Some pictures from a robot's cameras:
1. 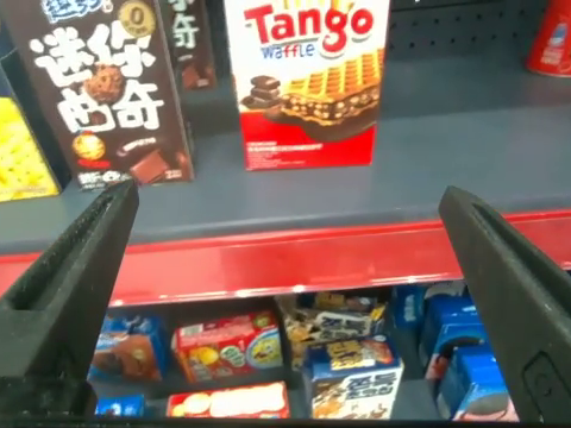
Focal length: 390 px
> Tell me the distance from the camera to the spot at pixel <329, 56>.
Roughly 250 mm.
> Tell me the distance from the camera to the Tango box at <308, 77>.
Roughly 257 mm.
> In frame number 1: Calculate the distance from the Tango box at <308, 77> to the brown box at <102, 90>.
Roughly 133 mm.
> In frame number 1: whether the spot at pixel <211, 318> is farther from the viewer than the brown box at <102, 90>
Yes.
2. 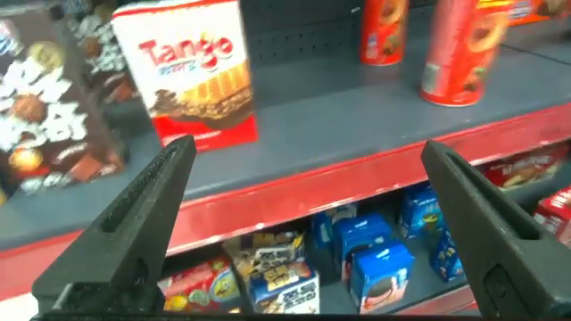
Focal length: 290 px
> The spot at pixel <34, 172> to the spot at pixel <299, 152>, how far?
Roughly 244 mm.
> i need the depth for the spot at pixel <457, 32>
Roughly 308 mm.
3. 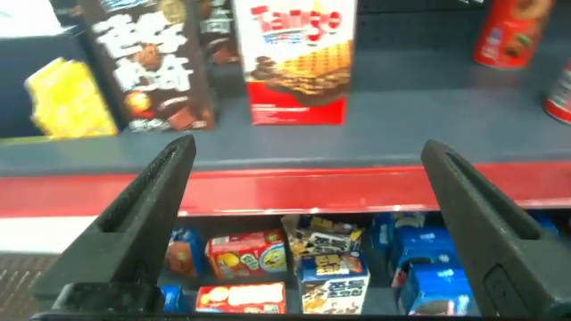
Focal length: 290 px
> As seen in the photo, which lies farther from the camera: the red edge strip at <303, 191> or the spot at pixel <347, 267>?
The spot at pixel <347, 267>.
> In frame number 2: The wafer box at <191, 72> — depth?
Roughly 255 mm.
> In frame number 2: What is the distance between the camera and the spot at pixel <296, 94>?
Roughly 412 mm.
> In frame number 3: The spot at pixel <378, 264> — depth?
Roughly 624 mm.
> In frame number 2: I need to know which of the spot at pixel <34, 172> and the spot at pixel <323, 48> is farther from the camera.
The spot at pixel <323, 48>.
